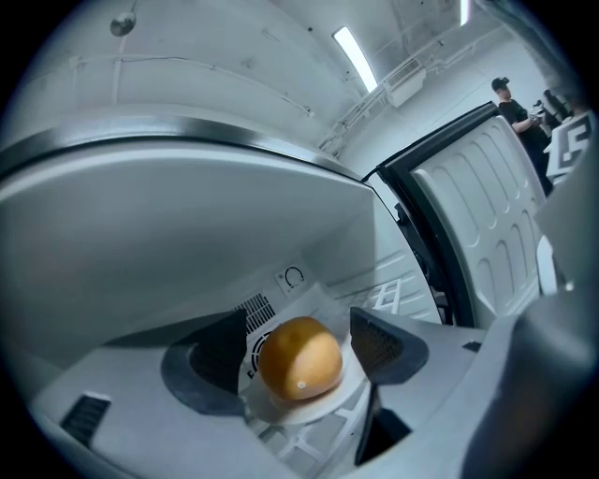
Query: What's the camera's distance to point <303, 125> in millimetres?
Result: about 2129mm
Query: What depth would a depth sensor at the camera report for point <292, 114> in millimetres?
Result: about 1830mm
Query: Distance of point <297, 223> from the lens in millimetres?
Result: about 133mm
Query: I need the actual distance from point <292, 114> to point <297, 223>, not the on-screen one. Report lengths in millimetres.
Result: about 2620mm
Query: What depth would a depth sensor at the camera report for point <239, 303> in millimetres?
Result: about 200mm
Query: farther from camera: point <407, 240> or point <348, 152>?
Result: point <348, 152>
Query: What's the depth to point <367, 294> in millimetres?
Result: about 244mm
